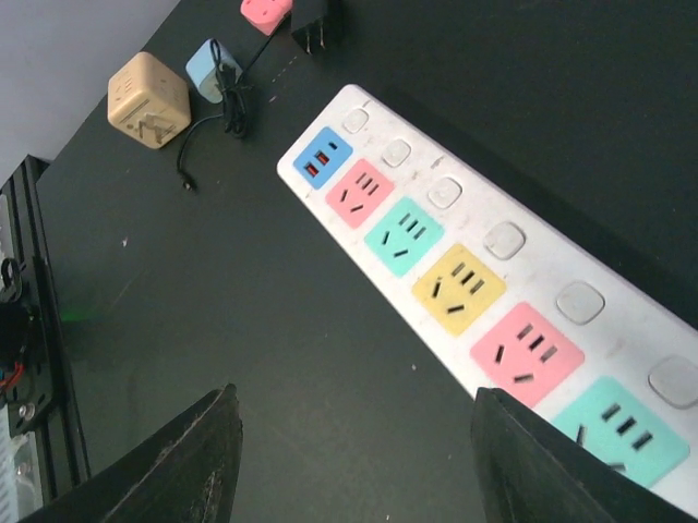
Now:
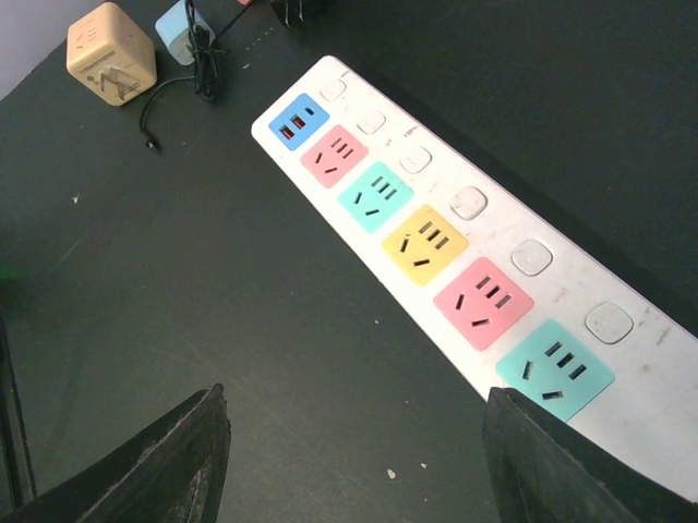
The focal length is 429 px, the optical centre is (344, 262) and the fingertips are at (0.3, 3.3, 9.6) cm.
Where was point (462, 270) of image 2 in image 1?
[500, 317]
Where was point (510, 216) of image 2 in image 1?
[553, 254]
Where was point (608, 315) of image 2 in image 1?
[676, 372]
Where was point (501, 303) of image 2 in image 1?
[546, 356]
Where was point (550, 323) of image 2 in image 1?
[605, 380]
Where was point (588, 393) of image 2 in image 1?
[656, 468]
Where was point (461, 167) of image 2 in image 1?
[495, 199]
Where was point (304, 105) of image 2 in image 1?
[328, 139]
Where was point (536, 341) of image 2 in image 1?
[589, 402]
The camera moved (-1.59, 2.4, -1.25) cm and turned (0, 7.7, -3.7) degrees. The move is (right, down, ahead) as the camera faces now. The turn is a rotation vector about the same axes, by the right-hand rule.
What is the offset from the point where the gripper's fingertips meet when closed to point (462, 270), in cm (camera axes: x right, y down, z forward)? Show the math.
Same point in image 1: (500, 317)
Lens distortion: small
Corrected for the turn = (500, 317) rotated by (0, -7.7, 3.7) degrees = (434, 323)
Shift in y = 323 − 270 = 53 px
Pixels from centre = 323 − 262 = 61 px
Depth = (focal length × move down − pixels from centre × move ahead) ÷ shift = (429 × 2.4 − 61 × (-1.25)) ÷ 53 = (1029.6 − (-76.25)) ÷ 53 = 1105.85 ÷ 53 = 20.9 cm
Right of the camera = (x − centre x) × depth ÷ focal length = (462 − 344) × 20.9 ÷ 429 = 5.7 cm
Down from the camera = (y − centre y) × depth ÷ focal length = (270 − 262) × 20.9 ÷ 429 = 0.4 cm
Offset = (right, down, depth) − fingertips = (5.7, 0.4, 20.9) − (0.3, 3.3, 9.6) = (5.4, -2.9, 11.3) cm
Between the fingers? no
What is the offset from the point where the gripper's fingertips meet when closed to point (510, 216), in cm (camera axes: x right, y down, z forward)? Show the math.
Same point in image 1: (553, 254)
Lens distortion: small
Corrected for the turn = (553, 254) rotated by (0, -7.7, 3.7) degrees = (486, 265)
Shift in y = 265 − 216 = 49 px
Pixels from centre = 265 − 262 = 3 px
Depth = (focal length × move down − pixels from centre × move ahead) ÷ shift = (429 × 2.4 − 3 × (-1.25)) ÷ 49 = (1029.6 − (-3.75)) ÷ 49 = 1033.35 ÷ 49 = 21.1 cm
Right of the camera = (x − centre x) × depth ÷ focal length = (510 − 344) × 21.1 ÷ 429 = 8.2 cm
Down from the camera = (y − centre y) × depth ÷ focal length = (216 − 262) × 21.1 ÷ 429 = -2.3 cm
Offset = (right, down, depth) − fingertips = (8.2, -2.3, 21.1) − (0.3, 3.3, 9.6) = (7.9, -5.6, 11.5) cm
Between the fingers? no
